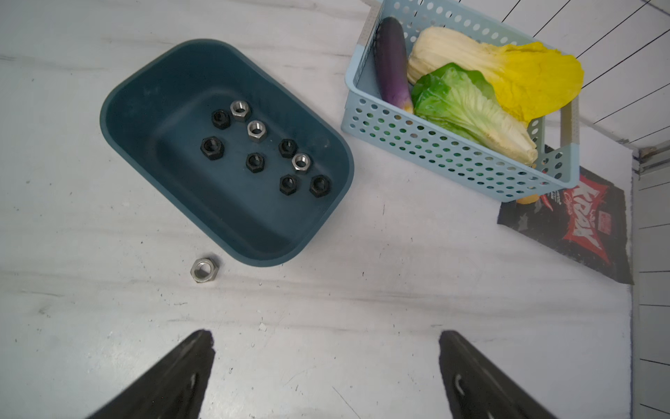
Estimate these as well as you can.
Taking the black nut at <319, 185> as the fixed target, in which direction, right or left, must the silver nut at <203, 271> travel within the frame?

right

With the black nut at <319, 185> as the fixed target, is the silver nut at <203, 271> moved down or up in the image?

up

